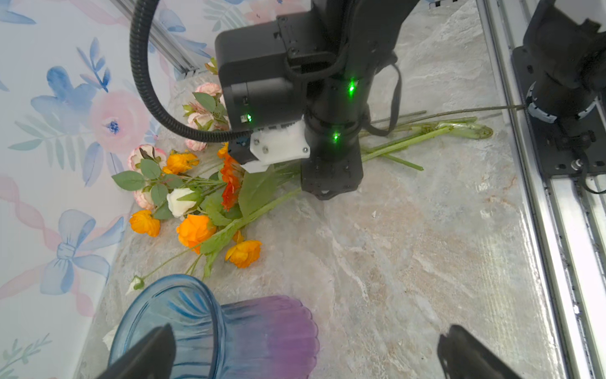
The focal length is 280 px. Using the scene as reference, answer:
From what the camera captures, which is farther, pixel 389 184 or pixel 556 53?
pixel 389 184

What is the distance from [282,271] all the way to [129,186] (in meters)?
0.334

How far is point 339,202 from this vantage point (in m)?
0.438

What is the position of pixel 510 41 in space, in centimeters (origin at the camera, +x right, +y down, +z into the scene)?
(32.6, -21.6, 42.5)

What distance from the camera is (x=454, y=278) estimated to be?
342 millimetres

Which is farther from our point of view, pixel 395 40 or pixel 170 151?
pixel 170 151

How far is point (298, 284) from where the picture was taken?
0.416 m

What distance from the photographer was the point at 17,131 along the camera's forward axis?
478 mm

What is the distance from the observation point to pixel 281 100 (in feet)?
0.666

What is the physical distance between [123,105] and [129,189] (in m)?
0.230

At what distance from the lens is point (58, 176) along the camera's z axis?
529mm

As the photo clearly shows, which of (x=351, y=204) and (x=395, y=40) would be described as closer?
(x=395, y=40)

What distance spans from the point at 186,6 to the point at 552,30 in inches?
27.12

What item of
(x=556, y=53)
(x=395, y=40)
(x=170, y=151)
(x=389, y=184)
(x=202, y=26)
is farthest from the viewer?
(x=202, y=26)

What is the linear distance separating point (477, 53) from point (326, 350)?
477mm

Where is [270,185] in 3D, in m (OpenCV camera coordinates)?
(-0.053, -0.006, 0.455)

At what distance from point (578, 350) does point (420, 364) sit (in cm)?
15.2

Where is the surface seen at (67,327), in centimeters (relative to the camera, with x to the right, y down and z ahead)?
(-43.3, 23.5, 53.0)

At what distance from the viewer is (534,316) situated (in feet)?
0.988

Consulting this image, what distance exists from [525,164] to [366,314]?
27.5 centimetres

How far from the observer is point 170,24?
694 millimetres

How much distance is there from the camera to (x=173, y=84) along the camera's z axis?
771mm

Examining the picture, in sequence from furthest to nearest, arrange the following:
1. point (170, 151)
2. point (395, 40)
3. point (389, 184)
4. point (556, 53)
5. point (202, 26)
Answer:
point (202, 26), point (170, 151), point (389, 184), point (556, 53), point (395, 40)
